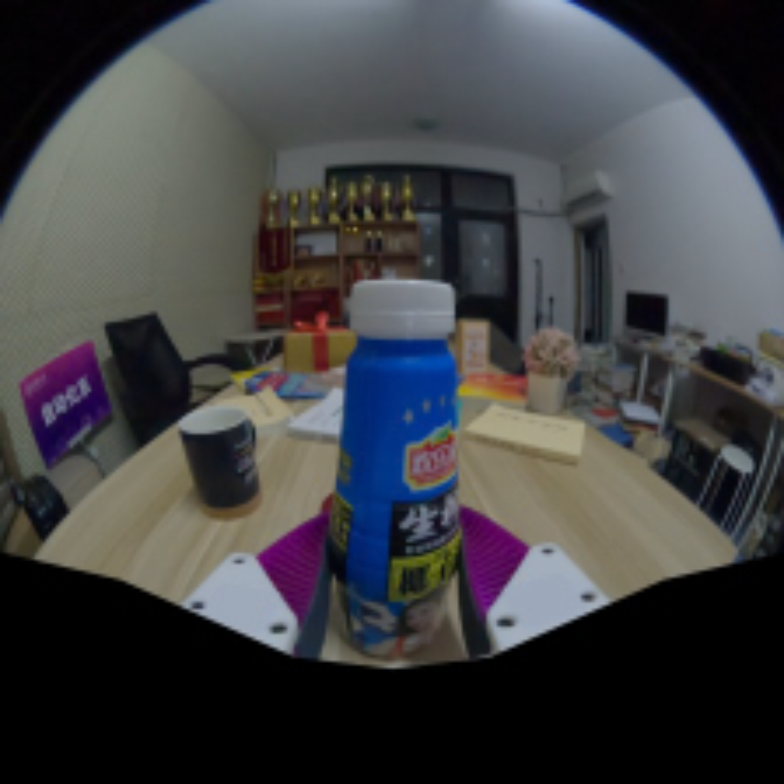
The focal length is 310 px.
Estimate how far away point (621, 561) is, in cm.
18.0
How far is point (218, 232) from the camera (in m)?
2.107
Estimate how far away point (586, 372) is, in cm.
204.3
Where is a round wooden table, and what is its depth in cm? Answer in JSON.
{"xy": [211, 526], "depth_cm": 24.8}
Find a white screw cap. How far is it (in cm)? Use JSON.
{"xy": [400, 309], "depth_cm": 8.9}
